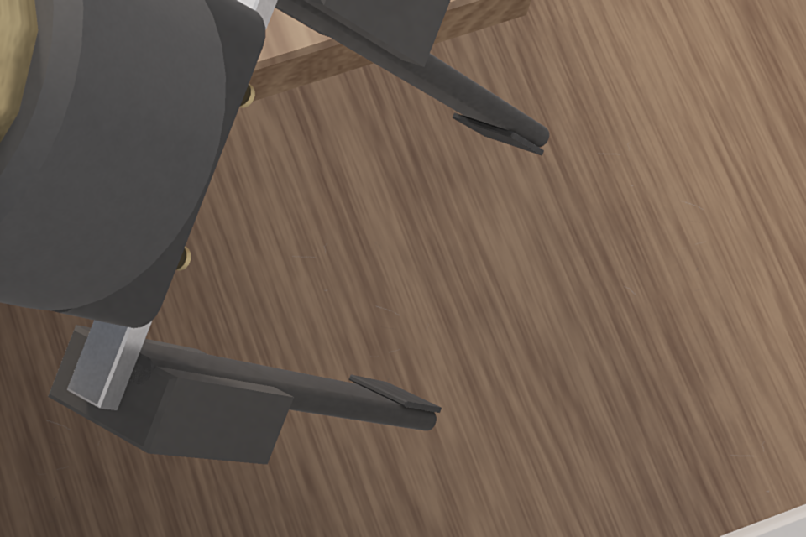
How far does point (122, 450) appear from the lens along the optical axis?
1195 millimetres

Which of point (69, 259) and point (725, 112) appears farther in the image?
point (725, 112)

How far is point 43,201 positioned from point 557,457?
1041 mm

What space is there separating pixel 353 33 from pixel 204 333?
37.54 inches

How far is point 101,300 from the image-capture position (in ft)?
0.837

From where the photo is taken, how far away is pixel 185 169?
229mm

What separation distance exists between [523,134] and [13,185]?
0.186 m

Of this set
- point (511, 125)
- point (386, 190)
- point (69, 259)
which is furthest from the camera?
point (386, 190)

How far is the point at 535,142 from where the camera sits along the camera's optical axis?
0.374 metres

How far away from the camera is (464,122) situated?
1.217ft

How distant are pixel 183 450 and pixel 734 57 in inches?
45.03

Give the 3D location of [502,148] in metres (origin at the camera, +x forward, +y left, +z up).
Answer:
(1.300, -0.092, 0.112)

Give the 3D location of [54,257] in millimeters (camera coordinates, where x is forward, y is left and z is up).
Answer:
(222, 55, 2)

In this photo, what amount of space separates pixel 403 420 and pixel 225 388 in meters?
0.085

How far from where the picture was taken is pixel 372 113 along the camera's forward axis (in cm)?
130.1

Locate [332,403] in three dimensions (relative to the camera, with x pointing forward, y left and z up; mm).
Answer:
(335, 17, -32)

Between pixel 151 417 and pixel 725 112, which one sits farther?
pixel 725 112

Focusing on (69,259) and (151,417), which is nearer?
(69,259)

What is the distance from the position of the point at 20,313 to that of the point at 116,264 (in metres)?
1.032

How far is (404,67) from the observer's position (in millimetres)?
317

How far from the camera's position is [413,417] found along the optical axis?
1.210 ft

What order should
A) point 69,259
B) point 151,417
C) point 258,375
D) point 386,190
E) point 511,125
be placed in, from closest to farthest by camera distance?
point 69,259 → point 151,417 → point 258,375 → point 511,125 → point 386,190

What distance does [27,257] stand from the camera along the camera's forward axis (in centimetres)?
21.8
